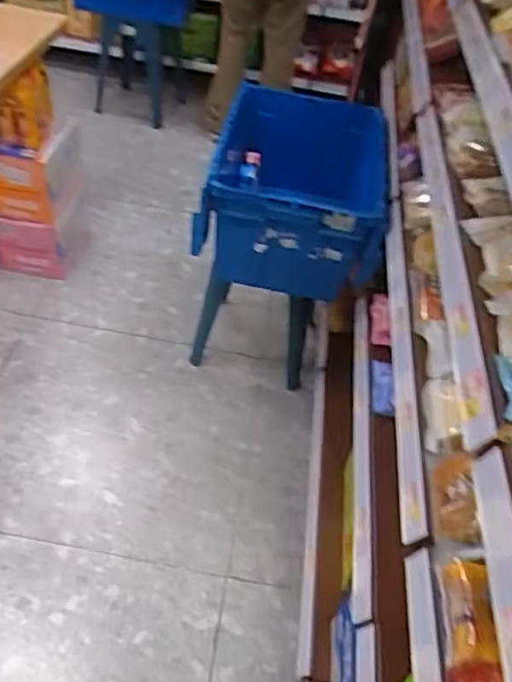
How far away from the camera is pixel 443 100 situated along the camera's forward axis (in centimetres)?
133.1

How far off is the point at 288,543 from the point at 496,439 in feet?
3.432

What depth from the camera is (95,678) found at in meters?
1.357

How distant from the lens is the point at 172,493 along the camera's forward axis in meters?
1.730

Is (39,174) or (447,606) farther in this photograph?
(39,174)

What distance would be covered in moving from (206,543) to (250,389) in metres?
0.601

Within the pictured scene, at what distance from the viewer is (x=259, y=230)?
61.56 inches

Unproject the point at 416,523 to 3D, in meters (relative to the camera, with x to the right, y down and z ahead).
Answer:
(0.224, 0.255, 0.876)

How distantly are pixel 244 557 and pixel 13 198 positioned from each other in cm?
140.3

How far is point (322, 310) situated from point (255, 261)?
67.1 centimetres

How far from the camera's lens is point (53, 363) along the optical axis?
2.055 metres

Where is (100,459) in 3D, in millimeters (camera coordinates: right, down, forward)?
(-448, 342, 1777)

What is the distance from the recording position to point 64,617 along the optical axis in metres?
1.451

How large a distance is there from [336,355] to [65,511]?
968 mm

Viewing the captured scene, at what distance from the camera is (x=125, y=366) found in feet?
6.898

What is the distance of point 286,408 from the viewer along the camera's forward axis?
2.032 m

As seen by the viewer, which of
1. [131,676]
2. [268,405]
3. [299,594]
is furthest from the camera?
[268,405]

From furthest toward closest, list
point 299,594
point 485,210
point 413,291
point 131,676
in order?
1. point 299,594
2. point 131,676
3. point 413,291
4. point 485,210

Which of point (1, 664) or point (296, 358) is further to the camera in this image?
point (296, 358)

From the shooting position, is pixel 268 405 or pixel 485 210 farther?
pixel 268 405

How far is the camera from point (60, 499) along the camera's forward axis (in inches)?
65.68

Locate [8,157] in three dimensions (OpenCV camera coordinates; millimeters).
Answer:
(-807, -595, 2053)

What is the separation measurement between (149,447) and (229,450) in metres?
0.244
